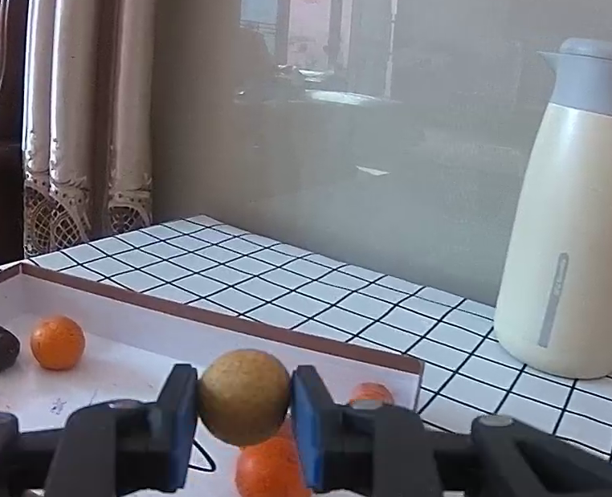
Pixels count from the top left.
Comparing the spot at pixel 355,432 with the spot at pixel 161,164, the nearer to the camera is the spot at pixel 355,432.
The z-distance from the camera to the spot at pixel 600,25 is 50.5 cm.
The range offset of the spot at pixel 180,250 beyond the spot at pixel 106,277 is 9.0 cm.
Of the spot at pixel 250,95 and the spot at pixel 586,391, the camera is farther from the spot at pixel 250,95.
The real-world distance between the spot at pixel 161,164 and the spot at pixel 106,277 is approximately 32.8 cm.
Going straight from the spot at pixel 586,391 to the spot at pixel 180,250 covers 44.6 cm.
